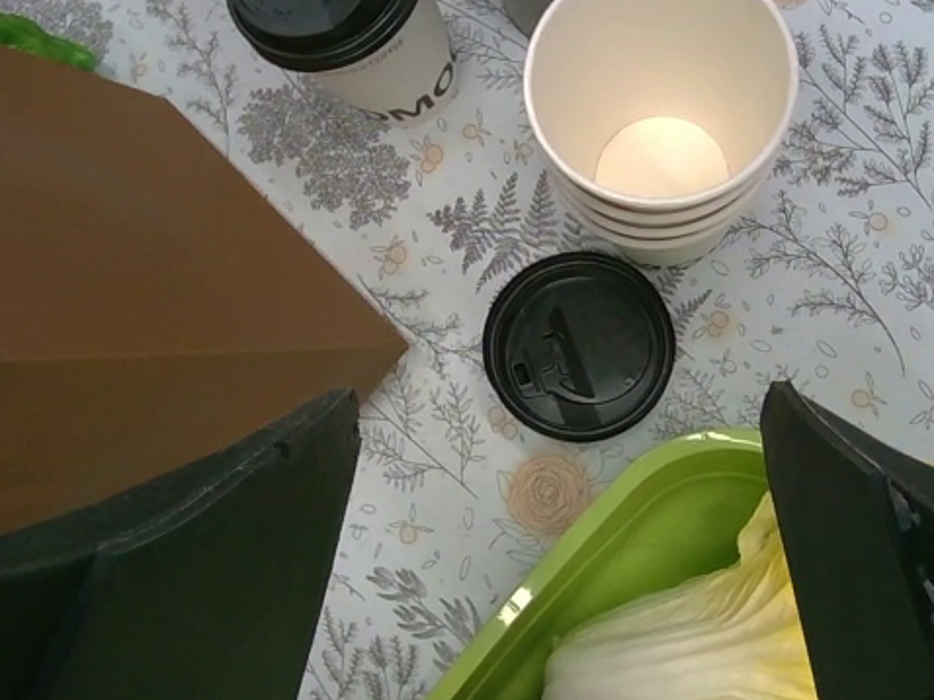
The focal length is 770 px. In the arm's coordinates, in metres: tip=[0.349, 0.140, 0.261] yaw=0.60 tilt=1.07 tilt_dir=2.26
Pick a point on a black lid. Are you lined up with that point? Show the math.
Black lid: pixel (577, 329)
Where the gripper would land if lowered straight down: (641, 437)
Gap right in the picture ≈ -0.029 m
Gap up in the picture ≈ 0.053 m
Picture right, in the arm's axes = (cos(yaw), sin(yaw)) = (cos(0.60), sin(0.60)) = (0.825, 0.565)
Picture up, in the arm's axes = (-sin(yaw), cos(yaw)) = (-0.565, 0.825)
Move = gap right × picture right + gap up × picture up = -0.029 × (0.825, 0.565) + 0.053 × (-0.565, 0.825) = (-0.054, 0.027) m
Goal = tip + move = (0.349, 0.140) + (-0.054, 0.027) = (0.295, 0.167) m
Length of the move = √((-0.054)² + 0.027²) = 0.060 m
Lined up (within 0.02 m)? 0.060 ≥ 0.02, so no
